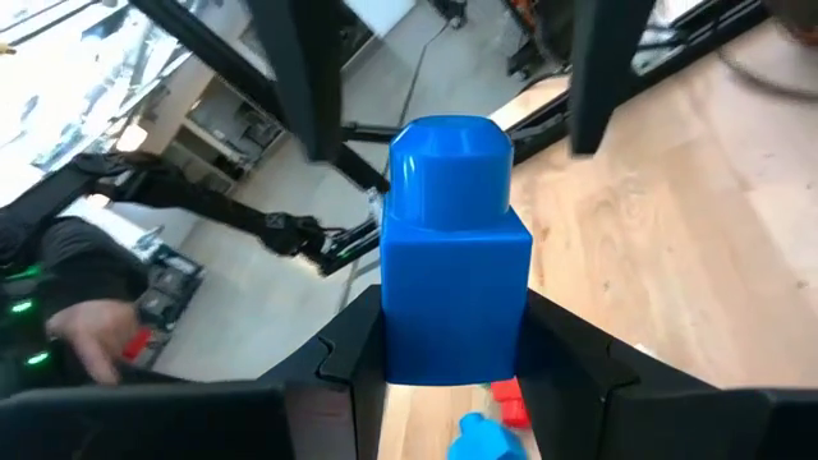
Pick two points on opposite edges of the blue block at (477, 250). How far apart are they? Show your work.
True span: about 3.1 cm
Opposite edges: (380, 250), (531, 250)
Span in pixels = 531 - 380 = 151 px
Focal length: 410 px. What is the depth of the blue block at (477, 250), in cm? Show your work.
Depth = focal length * true span / span in pixels = 410 * 3.1 / 151 = 8.4 cm
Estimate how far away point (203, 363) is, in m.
3.876
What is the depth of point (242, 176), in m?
5.695
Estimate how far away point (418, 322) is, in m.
0.091
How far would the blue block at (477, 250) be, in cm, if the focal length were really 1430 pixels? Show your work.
Depth = focal length * true span / span in pixels = 1430 * 3.1 / 151 = 29.4 cm
